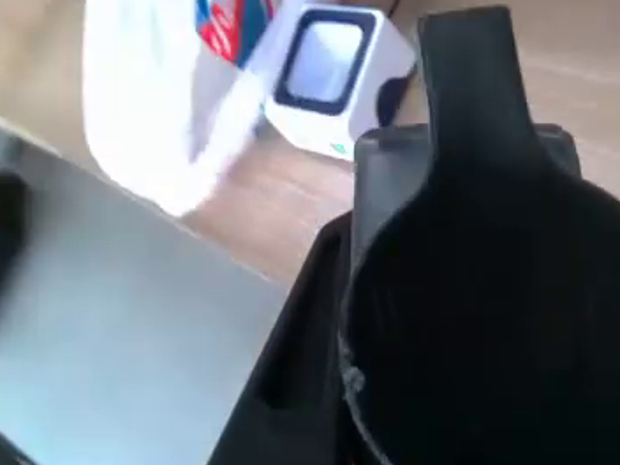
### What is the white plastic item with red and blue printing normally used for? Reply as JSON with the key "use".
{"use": "carrying or holding items"}

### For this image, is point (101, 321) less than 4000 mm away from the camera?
yes

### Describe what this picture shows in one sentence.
A black gripper is held over a light wooden surface, near a white boxy object with a dark-framed square front and a white plastic bag with red and blue printing.

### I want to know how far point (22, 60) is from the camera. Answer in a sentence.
From the lens, point (22, 60) is about 932 mm away.

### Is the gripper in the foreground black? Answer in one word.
Yes

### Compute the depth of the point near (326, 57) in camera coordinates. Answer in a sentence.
Measured from the camera, the point near (326, 57) is 491 mm away.

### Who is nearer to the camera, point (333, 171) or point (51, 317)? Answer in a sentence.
Weighing point (333, 171) against point (51, 317) for camera distance, the nearer is point (333, 171).

